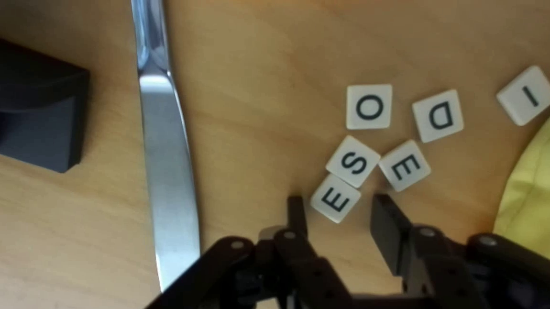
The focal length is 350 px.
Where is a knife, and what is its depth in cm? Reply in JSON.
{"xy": [165, 139], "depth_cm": 15.2}
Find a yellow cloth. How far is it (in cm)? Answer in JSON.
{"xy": [539, 212], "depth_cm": 15.2}
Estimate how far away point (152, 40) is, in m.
0.138
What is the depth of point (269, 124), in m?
0.154
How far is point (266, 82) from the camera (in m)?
0.148
